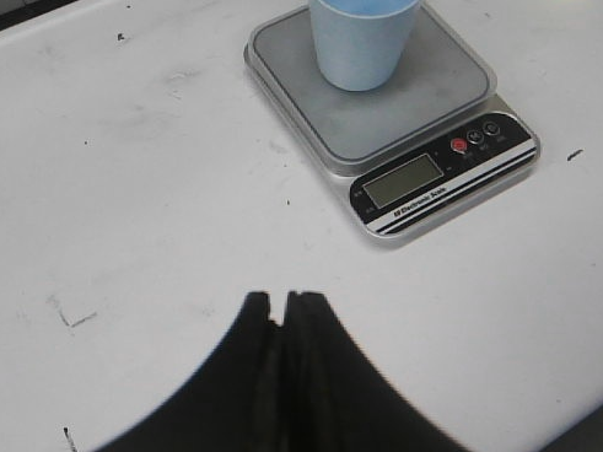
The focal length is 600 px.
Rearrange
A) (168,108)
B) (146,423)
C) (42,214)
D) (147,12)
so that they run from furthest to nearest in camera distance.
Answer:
(147,12)
(168,108)
(42,214)
(146,423)

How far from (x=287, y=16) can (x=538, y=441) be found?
0.338 metres

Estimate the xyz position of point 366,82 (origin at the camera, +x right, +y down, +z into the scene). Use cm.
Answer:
(4.5, -9.9, 41.5)

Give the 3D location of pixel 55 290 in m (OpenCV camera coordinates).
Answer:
(-0.163, 0.043, 0.401)

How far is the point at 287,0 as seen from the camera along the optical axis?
0.525m

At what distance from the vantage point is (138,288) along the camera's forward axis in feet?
1.318

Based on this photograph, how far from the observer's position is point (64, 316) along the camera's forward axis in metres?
0.393

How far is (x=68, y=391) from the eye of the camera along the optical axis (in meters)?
0.371

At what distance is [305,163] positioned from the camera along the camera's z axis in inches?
17.53

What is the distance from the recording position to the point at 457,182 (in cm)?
41.4

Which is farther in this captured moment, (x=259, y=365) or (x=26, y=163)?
(x=26, y=163)

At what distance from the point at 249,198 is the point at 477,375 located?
0.625ft

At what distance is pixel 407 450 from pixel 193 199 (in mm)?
377

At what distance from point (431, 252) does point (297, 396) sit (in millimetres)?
329

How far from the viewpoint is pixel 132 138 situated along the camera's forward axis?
0.458 meters

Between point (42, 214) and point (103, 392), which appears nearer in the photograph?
point (103, 392)

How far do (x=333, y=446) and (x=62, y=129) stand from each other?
0.444 meters

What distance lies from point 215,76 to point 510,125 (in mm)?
231

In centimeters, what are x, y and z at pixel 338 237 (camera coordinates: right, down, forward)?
(2.5, 0.8, 41.7)

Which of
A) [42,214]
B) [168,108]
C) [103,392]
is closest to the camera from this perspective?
[103,392]

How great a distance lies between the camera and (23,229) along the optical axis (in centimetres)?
42.2

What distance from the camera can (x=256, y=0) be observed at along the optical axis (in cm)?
52.5

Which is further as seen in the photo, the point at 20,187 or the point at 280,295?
the point at 20,187
